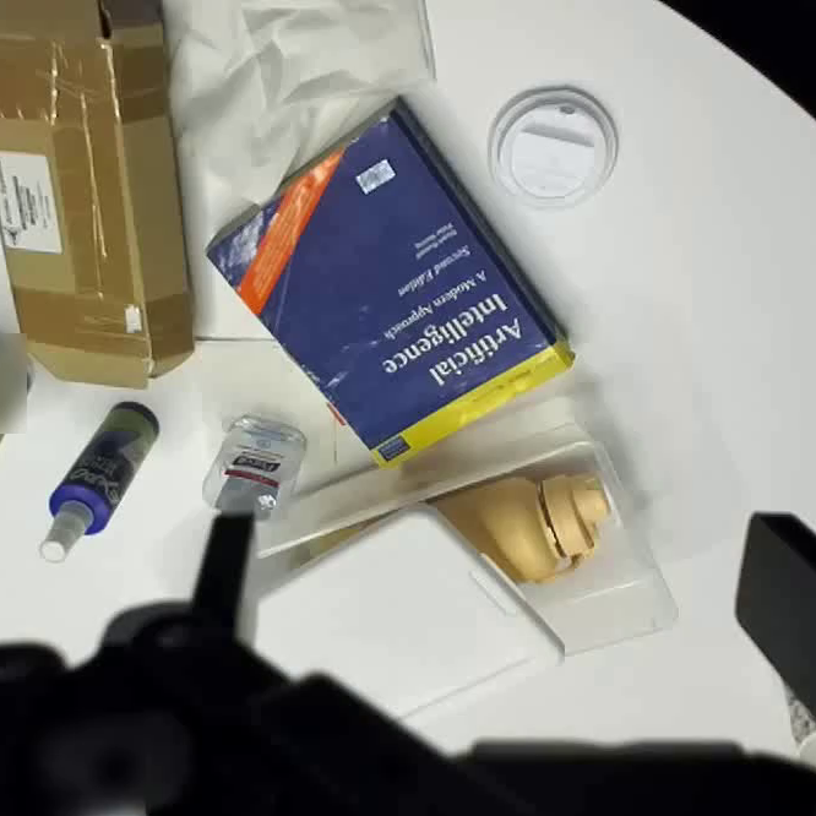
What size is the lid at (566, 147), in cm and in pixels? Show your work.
Real size ≈ 9.0 cm
Endpoints: (490, 147), (615, 147)
Size in pixels = 615 - 490 = 125 px
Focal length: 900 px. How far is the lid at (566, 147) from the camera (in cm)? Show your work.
Depth = focal length × real size / size in pixels = 900 × 9.0 / 125 = 64.8 cm
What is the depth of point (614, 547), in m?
0.799
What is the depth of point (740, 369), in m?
0.740
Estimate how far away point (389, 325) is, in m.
0.719
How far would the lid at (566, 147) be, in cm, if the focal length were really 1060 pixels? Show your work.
Depth = focal length × real size / size in pixels = 1060 × 9.0 / 125 = 76.3 cm
